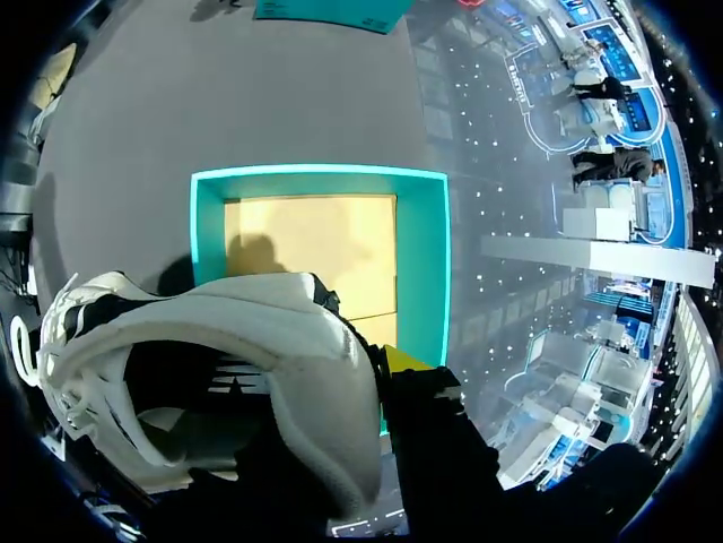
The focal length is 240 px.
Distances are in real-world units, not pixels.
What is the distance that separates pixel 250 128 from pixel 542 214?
830mm

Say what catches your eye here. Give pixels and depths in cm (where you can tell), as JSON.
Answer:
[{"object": "shoebox", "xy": [322, 172], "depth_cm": 23.5}, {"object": "white shoe", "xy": [227, 375]}]

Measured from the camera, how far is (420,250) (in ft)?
1.16

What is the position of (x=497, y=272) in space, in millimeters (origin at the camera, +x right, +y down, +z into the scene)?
(333, 28, 545)

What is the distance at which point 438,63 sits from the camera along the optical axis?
429 millimetres

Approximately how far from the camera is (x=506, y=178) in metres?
0.54

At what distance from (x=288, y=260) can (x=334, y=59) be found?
1.302 ft

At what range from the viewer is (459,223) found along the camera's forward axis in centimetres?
48.0

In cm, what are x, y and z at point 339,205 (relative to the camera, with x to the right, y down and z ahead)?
(-4.3, -8.9, 37.5)

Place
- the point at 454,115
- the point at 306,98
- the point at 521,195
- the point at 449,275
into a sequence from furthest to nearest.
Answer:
the point at 521,195, the point at 454,115, the point at 306,98, the point at 449,275

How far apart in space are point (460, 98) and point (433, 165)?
0.750 ft

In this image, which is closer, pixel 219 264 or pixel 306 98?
pixel 219 264

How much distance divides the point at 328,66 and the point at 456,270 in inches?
19.54

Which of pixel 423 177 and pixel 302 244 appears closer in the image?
pixel 423 177

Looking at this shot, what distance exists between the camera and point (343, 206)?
1.240ft

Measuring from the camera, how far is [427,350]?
346 millimetres

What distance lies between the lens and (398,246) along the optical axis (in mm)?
410

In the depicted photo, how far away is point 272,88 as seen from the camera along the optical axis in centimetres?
31.3
